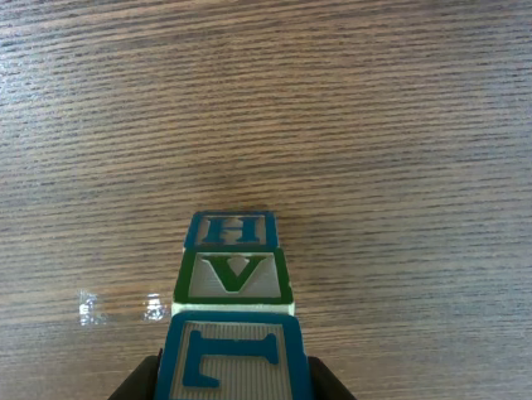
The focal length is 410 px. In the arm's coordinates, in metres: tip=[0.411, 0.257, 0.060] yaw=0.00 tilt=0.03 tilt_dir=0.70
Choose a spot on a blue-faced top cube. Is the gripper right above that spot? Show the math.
Blue-faced top cube: at (226, 231)
Spot straight below the gripper: (230, 245)
Offset right in the picture ≈ -0.002 m
Offset up in the picture ≈ 0.016 m
Picture right, in the arm's axes = (cos(yaw), sin(yaw)) = (cos(0.00), sin(0.00)) = (1.000, 0.000)
Picture up, in the arm's axes = (-sin(yaw), cos(yaw)) = (0.000, 1.000)
Move = offset right * picture right + offset up * picture up = -0.002 * (1.000, 0.000) + 0.016 * (0.000, 1.000) = (-0.002, 0.016) m
New position = tip + move = (0.411, 0.257) + (-0.002, 0.016) = (0.409, 0.273) m
Length of the move = sqrt((-0.002)^2 + 0.016^2) = 0.016 m
Lined up (within 0.02 m)? 0.016 < 0.02, so yes
